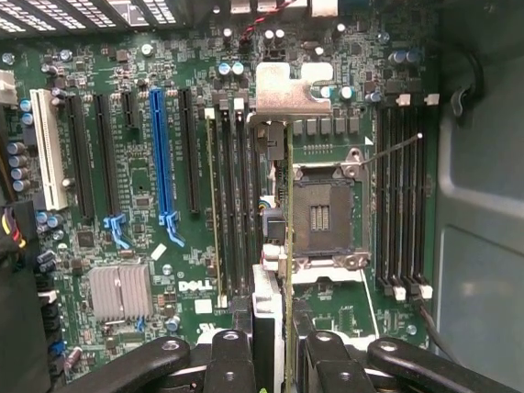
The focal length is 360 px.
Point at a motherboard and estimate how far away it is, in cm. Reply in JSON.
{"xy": [161, 195], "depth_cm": 26.5}
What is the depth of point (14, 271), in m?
0.25
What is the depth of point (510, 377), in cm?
21.0
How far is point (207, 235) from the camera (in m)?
0.28
